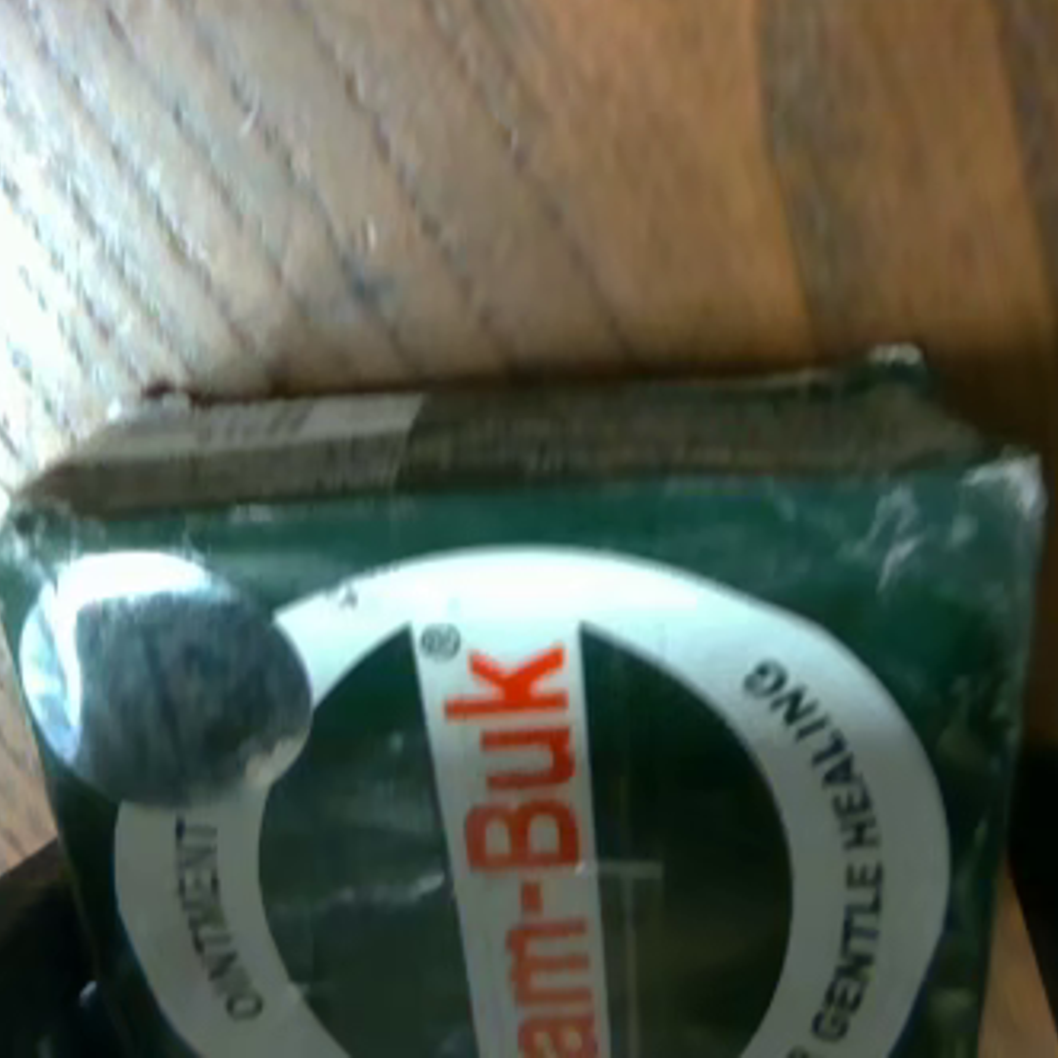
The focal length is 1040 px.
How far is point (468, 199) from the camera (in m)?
0.076
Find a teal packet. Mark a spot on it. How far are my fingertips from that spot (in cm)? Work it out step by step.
Where the fingertips would meet: at (557, 859), depth ≈ 9.5 cm
Teal packet: at (522, 672), depth ≈ 6.2 cm
Forward = object depth − fingertip depth = 6.2 − 9.5 = -3.3 cm
Right of the fingertips ≈ -0.2 cm
Down from the fingertips ≈ -2.3 cm
Total distance = √(forward² + right² + down²) = √((-3.3)² + (-0.2)² + (-2.3)²) = 4.0 cm
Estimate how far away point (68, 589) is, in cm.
6.0
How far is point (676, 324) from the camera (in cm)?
7.9
